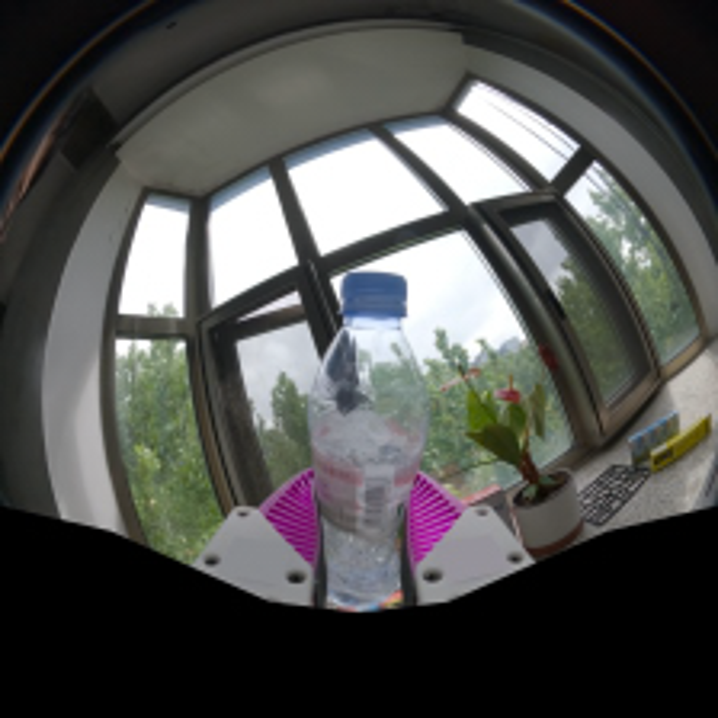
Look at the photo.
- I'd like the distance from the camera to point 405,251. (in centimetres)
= 110.9
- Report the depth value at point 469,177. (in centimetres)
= 118.8
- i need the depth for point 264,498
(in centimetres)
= 89.4
